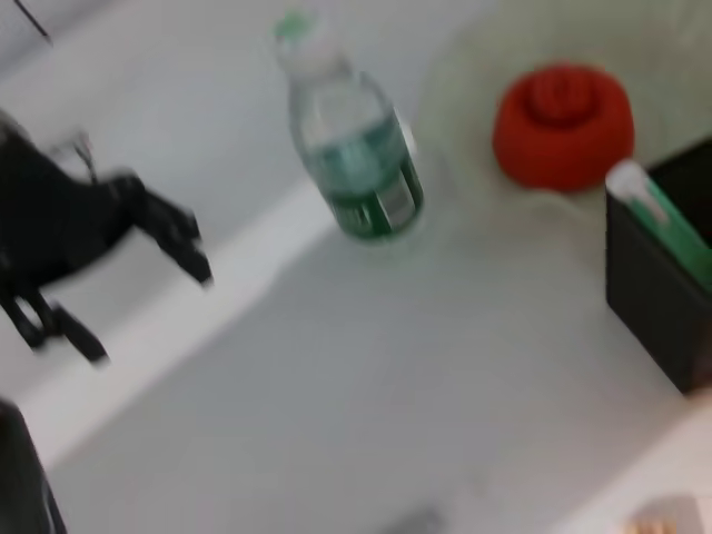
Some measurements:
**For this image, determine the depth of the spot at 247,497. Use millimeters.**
383 millimeters

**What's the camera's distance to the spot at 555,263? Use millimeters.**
408 millimeters

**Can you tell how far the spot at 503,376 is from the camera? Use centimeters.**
37.9 centimeters

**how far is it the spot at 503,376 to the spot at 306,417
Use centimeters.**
11.7 centimeters

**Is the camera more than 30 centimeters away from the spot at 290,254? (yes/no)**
Yes

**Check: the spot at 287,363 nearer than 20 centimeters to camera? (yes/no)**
No

